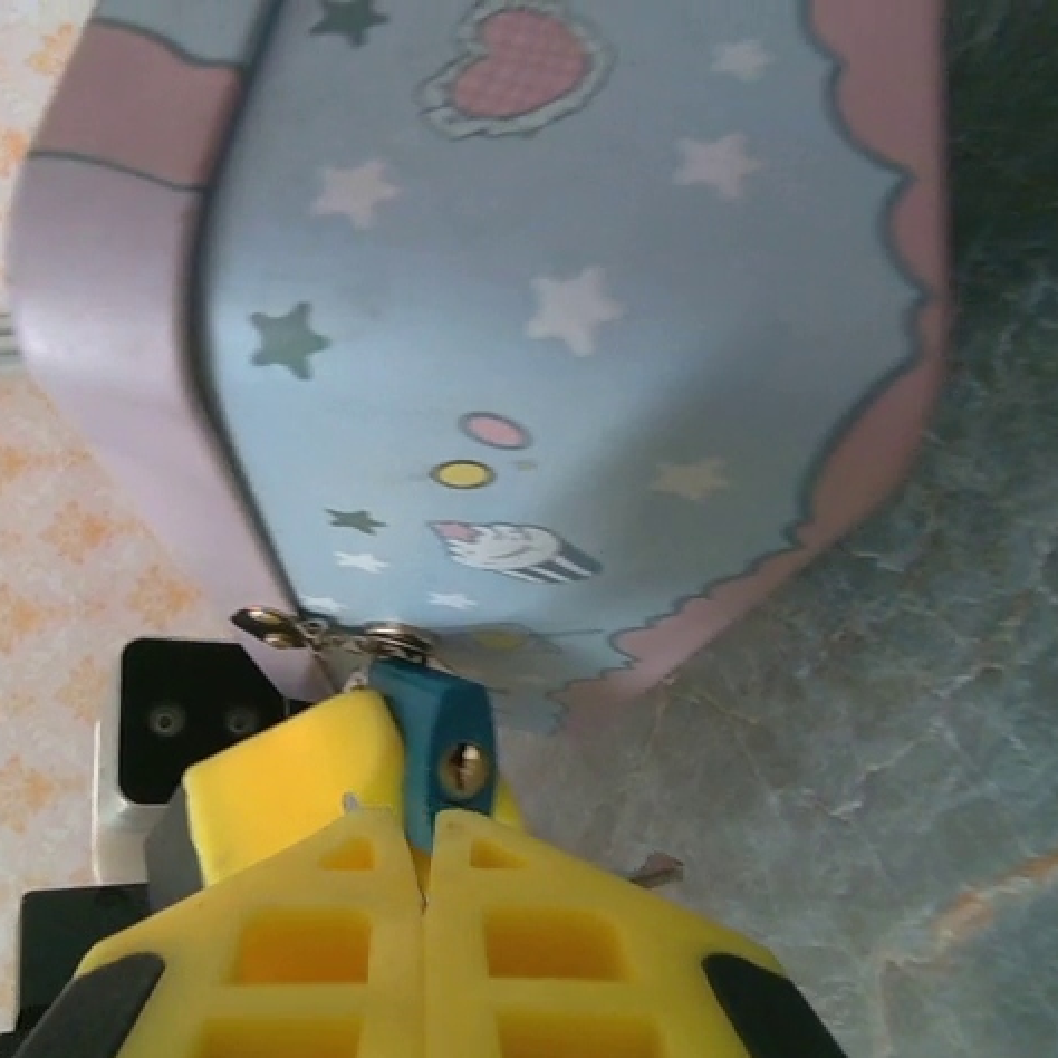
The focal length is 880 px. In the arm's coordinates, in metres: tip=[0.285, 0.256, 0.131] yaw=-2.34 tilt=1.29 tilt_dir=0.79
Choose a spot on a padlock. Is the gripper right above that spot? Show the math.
Padlock: pixel (440, 748)
Going straight down, the gripper lands: right of the image
Gap right in the image ≈ -0.024 m
Gap up in the image ≈ -0.007 m
Image right, in the arm's axes = (cos(yaw), sin(yaw)) = (cos(-2.34), sin(-2.34)) = (-0.696, -0.718)
Image up, in the arm's axes = (-sin(yaw), cos(yaw)) = (0.718, -0.696)
Move = gap right × image right + gap up × image up = -0.024 × (-0.696, -0.718) + (-0.007) × (0.718, -0.696) = (0.012, 0.022) m
New position = tip + move = (0.285, 0.256) + (0.012, 0.022) = (0.297, 0.278) m
Length of the move = √(0.012² + 0.022²) = 0.025 m
Lined up (within 0.02 m)? 0.025 ≥ 0.02, so no
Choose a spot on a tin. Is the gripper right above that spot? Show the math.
Tin: pixel (601, 293)
Going straight down, the gripper lands: right of the image
Gap right in the image ≈ 0.007 m (as if seen from straight overhead; perspective puts the point's pixel left of the landing spot)
Gap up in the image ≈ 0.059 m
Image right, in the arm's axes = (cos(yaw), sin(yaw)) = (cos(-2.34), sin(-2.34)) = (-0.696, -0.718)
Image up, in the arm's axes = (-sin(yaw), cos(yaw)) = (0.718, -0.696)
Move = gap right × image right + gap up × image up = 0.007 × (-0.696, -0.718) + 0.059 × (0.718, -0.696) = (0.037, -0.046) m
New position = tip + move = (0.285, 0.256) + (0.037, -0.046) = (0.322, 0.210) m
Length of the move = √(0.037² + (-0.046)²) = 0.059 m
Lined up (within 0.02 m)? 0.059 ≥ 0.02, so no
